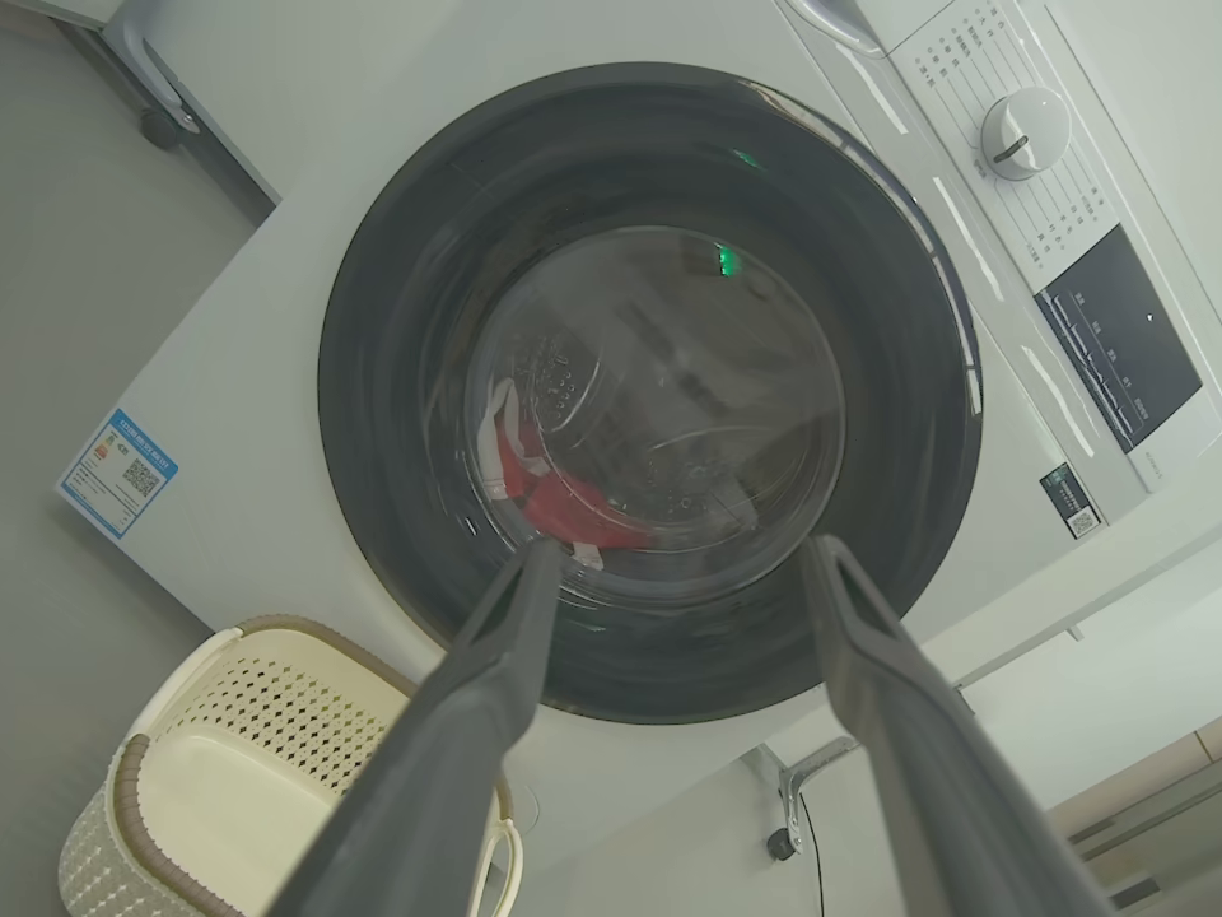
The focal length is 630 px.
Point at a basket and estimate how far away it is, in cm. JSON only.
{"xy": [262, 724], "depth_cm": 42.4}
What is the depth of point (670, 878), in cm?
81.1
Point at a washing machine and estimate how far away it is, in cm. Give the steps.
Location: (698, 294)
Edge pixels: (199, 617), (1068, 102)
Size in pixels = √((1068 - 199)² + (617 - 102)²) = 1010 px
Physical size ≈ 61.4 cm
Depth = focal length · physical size / size in pixels = 630 · 61.4 / 1010 = 38.3 cm
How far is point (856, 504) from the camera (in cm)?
38.5
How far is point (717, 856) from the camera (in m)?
0.936
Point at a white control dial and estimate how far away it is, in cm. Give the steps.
Location: (1026, 122)
Edge pixels: (983, 154), (1068, 111)
Size in pixels = √((1068 - 983)² + (154 - 111)²) = 95 px
Physical size ≈ 5.2 cm
Depth = focal length · physical size / size in pixels = 630 · 5.2 / 95 = 34.5 cm
